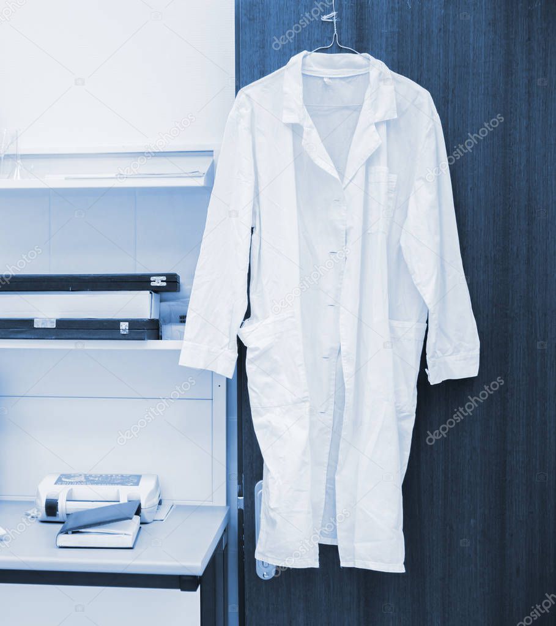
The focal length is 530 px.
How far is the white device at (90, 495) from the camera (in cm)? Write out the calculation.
Opposite edges: (36, 497), (161, 499)
Real size ≈ 37.1 cm
Size in the image = √((161 - 36)² + (499 - 497)²) = 125 px
Depth = focal length × real size / size in the image = 530 × 37.1 / 125 = 157.3 cm
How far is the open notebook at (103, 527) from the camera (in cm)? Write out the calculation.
Opposite edges: (60, 527), (140, 527)
Real size ≈ 21.1 cm
Size in the image = 140 - 60 = 80 px
Depth = focal length × real size / size in the image = 530 × 21.1 / 80 = 139.8 cm
